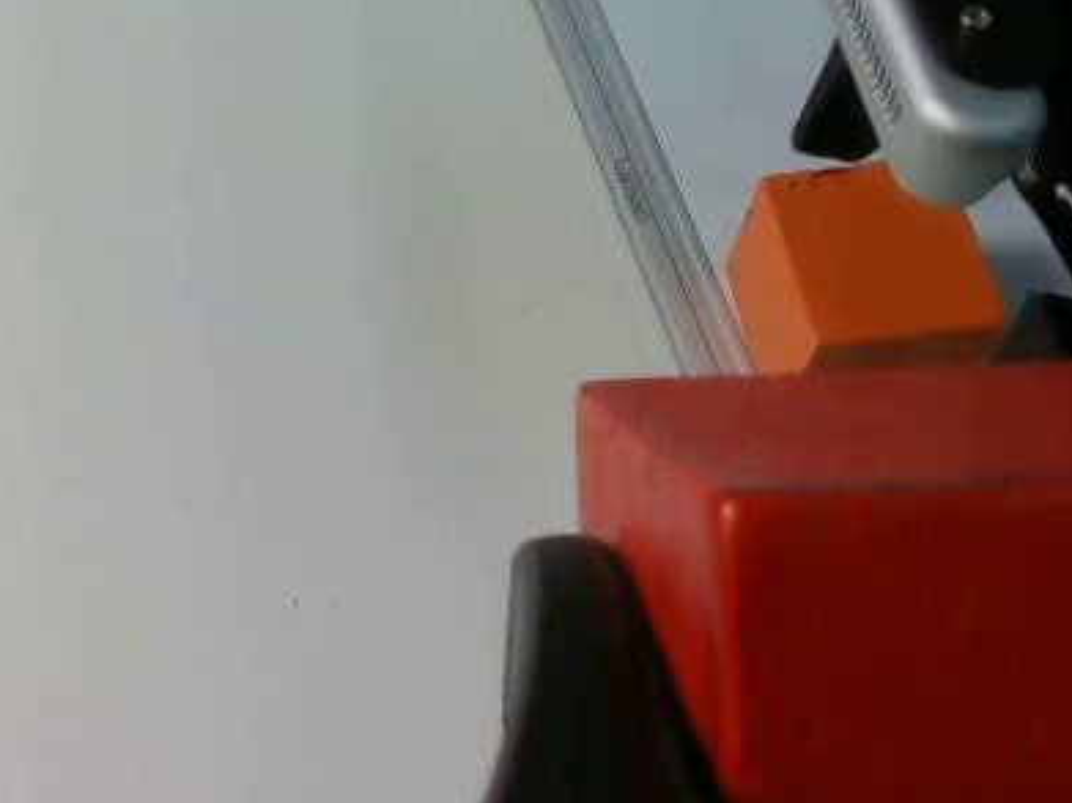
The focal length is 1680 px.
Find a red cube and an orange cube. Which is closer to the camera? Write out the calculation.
Red cube: pixel (949, 590), depth ≈ 9.3 cm
Orange cube: pixel (862, 269), depth ≈ 42.0 cm
Compare the depths: 9.3 < 42.0
Closer to the camera: red cube
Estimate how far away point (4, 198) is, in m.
0.491
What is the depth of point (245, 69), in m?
0.517
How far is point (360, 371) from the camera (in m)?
0.463
